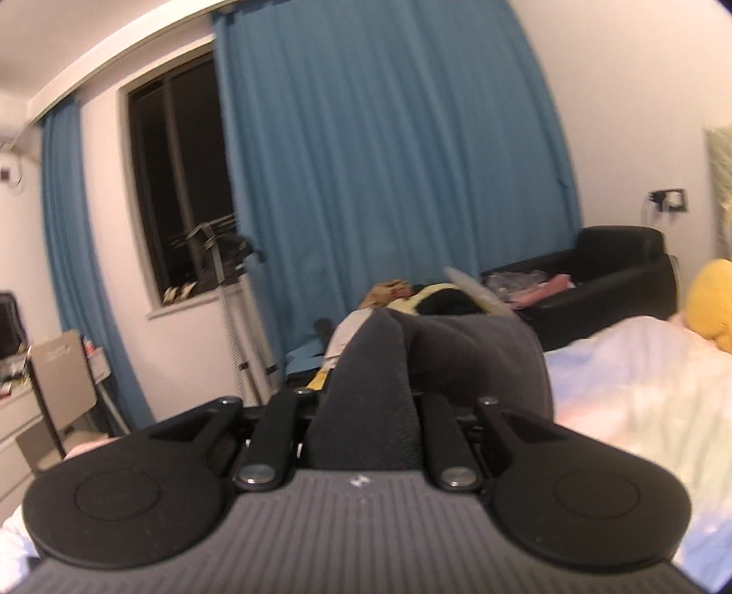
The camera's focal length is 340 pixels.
### Say how far the surface at (336, 288) is from the surface at (179, 133).
[A] 0.62m
[B] 1.28m
B

### Not the pixel distance, the real one: how far is the surface at (514, 301) from the surface at (644, 399)?
[A] 0.47m
[B] 0.97m
B

### How much greater is the camera distance to the surface at (99, 190) than to the surface at (514, 301)?
[A] 0.32m
[B] 0.22m
B

### Would the surface at (433, 61) be farther from the viewpoint than the surface at (78, 337)?
[A] Yes
[B] No
A

### camera to the surface at (179, 133) distance pls
[A] 3.02m
[B] 0.82m
[C] 5.79m
[D] 1.58m
D

### Please estimate how far the surface at (78, 337) lies from the surface at (99, 190).
[A] 0.99m
[B] 1.62m
A

### Depth ordering question: the surface at (336, 288) in front of the surface at (644, 399) relative to the camera?
[A] Yes
[B] No
B

